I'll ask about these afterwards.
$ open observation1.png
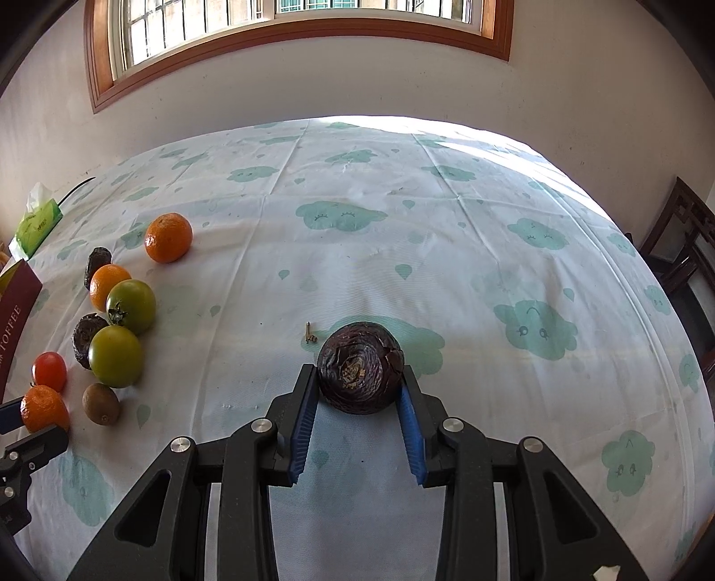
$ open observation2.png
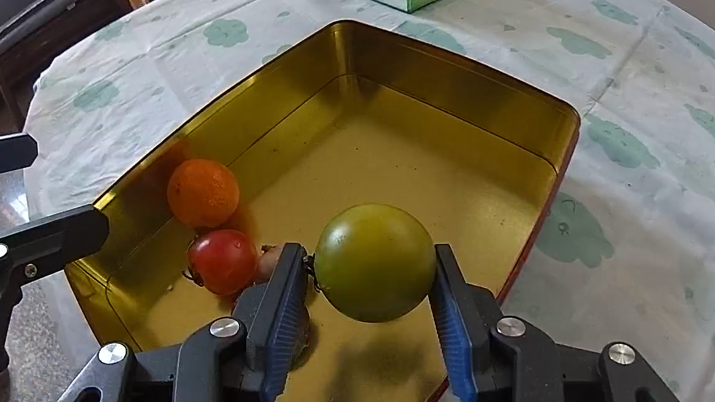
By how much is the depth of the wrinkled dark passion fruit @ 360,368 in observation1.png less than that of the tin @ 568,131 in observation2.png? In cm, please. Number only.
8.3
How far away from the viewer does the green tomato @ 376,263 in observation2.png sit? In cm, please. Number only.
9.7
